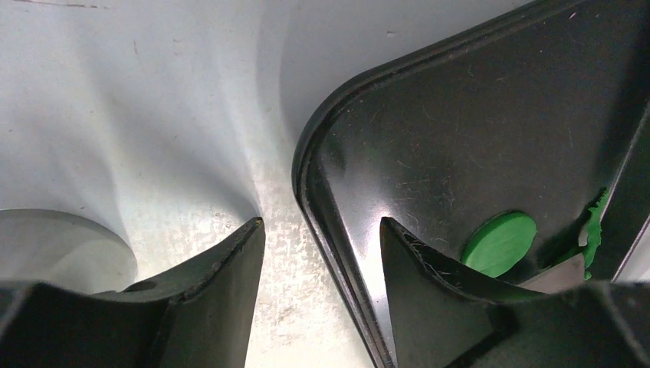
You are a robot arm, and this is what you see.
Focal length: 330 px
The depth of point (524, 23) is 14 centimeters.
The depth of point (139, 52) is 10 centimeters.
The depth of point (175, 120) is 11 centimeters.
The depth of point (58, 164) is 11 centimeters.
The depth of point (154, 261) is 14 centimeters.
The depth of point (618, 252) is 28 centimeters.
